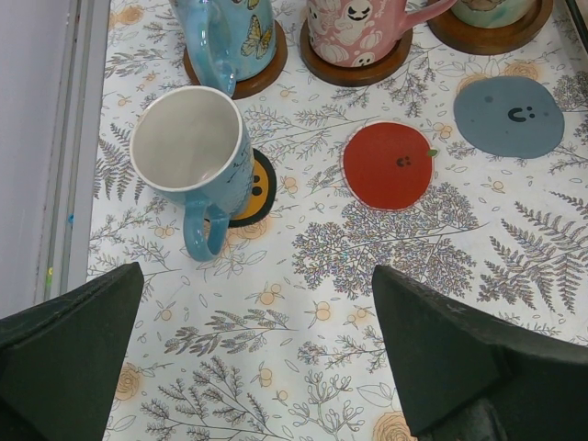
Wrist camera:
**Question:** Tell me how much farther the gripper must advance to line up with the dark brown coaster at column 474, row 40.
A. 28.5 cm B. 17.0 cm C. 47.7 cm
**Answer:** A. 28.5 cm

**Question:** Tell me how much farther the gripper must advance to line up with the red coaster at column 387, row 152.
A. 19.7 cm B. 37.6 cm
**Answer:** A. 19.7 cm

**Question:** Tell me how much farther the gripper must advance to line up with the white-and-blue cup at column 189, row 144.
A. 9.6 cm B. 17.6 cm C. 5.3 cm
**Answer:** B. 17.6 cm

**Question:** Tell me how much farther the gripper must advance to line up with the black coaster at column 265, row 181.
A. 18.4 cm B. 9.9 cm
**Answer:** A. 18.4 cm

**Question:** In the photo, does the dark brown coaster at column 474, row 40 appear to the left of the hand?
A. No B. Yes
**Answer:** A. No

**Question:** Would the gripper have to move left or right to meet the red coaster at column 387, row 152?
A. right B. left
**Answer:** A. right

